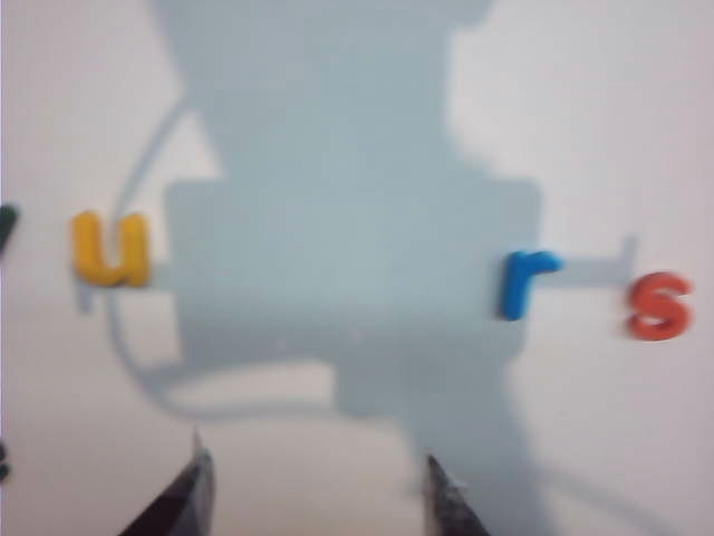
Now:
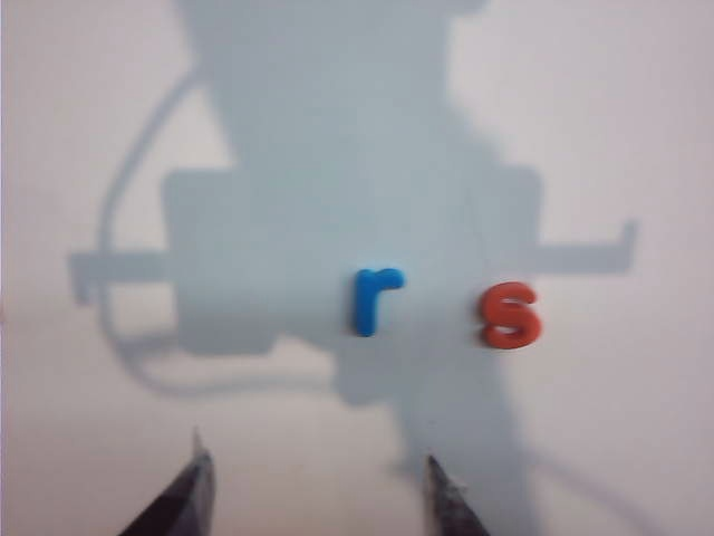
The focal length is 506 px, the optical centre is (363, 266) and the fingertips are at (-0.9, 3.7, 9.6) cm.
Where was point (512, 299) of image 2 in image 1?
[663, 290]
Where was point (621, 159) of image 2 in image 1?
out of view
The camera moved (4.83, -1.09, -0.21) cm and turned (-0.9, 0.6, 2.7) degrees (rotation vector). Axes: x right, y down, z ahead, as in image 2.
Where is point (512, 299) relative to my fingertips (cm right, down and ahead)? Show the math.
Match in image 1: (663, 290)
Lens distortion: small
Without the rotation = (663, 290) rotated by (0.9, -0.6, -2.7) degrees = (656, 268)
Parallax in x = 656 - 512 = 144 px
Pixels from centre = 656 - 363 = 293 px
Depth = (focal length * move right - pixels from centre * move ahead) / parallax = (506 * 4.83 - 293 * (-0.21)) / 144 = (2443.98 - (-61.53)) / 144 = 2505.51 / 144 = 17.4 cm
Right of the camera = (x - centre x) * depth / focal length = (512 - 363) * 17.4 / 506 = 5.1 cm
Down from the camera = (y - centre y) * depth / focal length = (299 - 266) * 17.4 / 506 = 1.1 cm
From the fingertips = (right, down, depth) - fingertips = (5.1, 1.1, 17.4) - (-0.9, 3.7, 9.6) = (6.0, -2.6, 7.8) cm
Would closing now pinch that exact spot? no
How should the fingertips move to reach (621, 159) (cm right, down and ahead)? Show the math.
Match in image 1: out of view, so can't triangulate
Depth by eye ~ 16.6 cm
Right of the camera = (x - centre x) * depth / focal length = (621 - 363) * 16.6 / 506 = 8.5 cm
Down from the camera = (y - centre y) * depth / focal length = (159 - 266) * 16.6 / 506 = -3.5 cm
From the fingertips = (right, down, depth) - fingertips = (8.5, -3.5, 16.6) - (-0.9, 3.7, 9.6) = (9.4, -7.2, 7.0) cm
Would closing now pinch that exact spot? no
